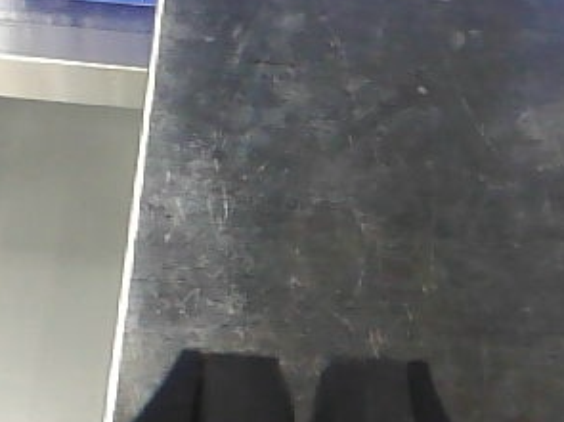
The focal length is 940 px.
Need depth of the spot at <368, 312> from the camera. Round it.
26 cm
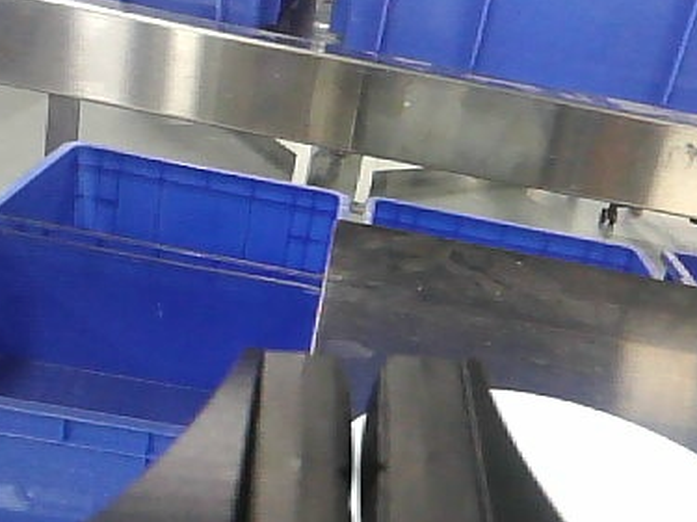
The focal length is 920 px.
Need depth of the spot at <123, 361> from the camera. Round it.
114 cm
